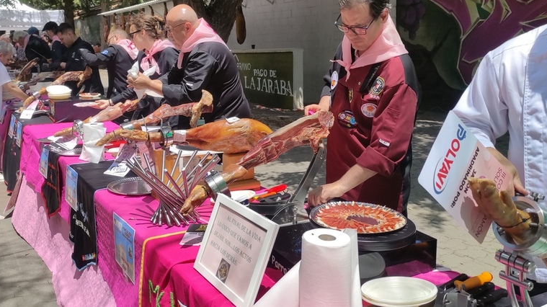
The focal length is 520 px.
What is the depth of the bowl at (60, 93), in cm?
466.0
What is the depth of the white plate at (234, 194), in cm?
218.5
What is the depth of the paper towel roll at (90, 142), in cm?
306.6
